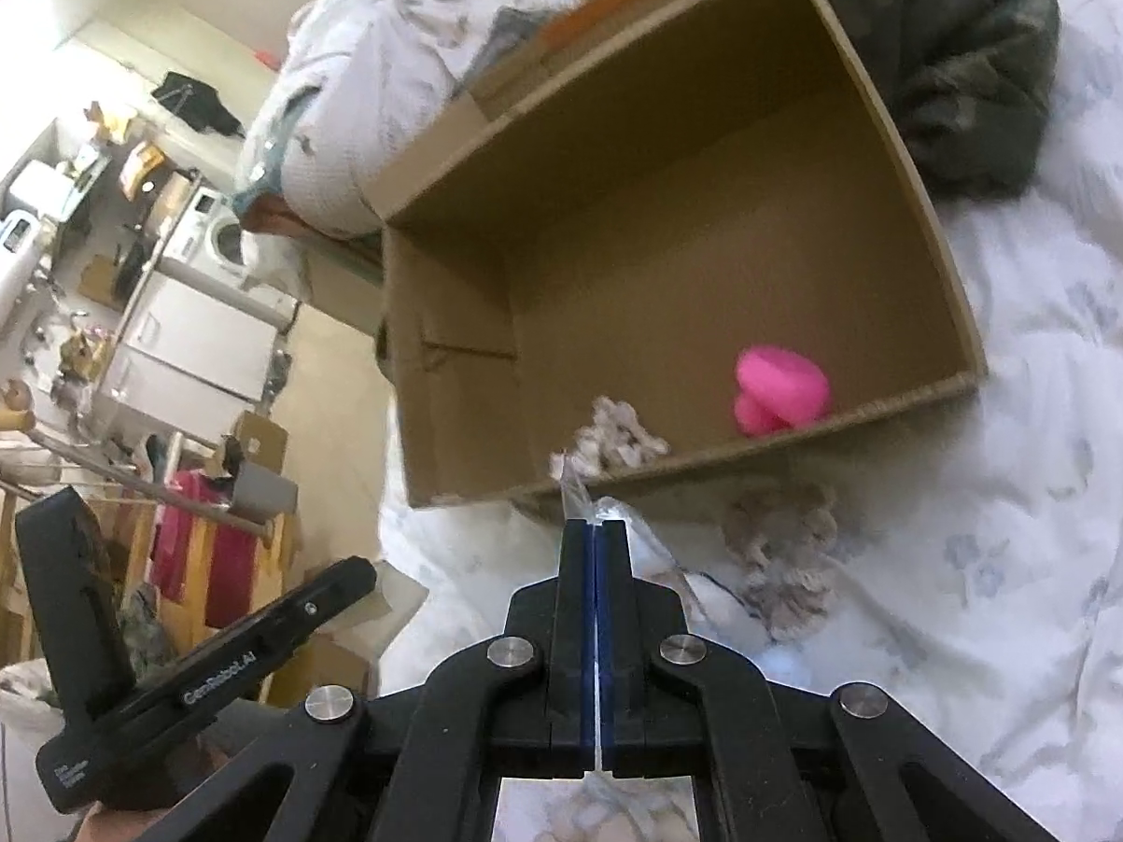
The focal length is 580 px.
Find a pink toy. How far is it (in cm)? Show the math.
Pixel: (779, 388)
Edge pixels: (782, 348), (782, 432)
Size in the image = 432 - 348 = 84 px
Real size: about 3.8 cm
Distance from the camera = focal length * real size / size in the image = 580 * 3.8 / 84 = 26.2 cm
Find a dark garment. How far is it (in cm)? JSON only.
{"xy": [961, 54], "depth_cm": 20.5}
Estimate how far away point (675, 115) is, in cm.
27.9
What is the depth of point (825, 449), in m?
0.25
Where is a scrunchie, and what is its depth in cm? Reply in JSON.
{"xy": [617, 442], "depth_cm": 32.1}
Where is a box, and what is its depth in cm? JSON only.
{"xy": [897, 160], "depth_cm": 16.0}
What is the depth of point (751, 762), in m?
0.06
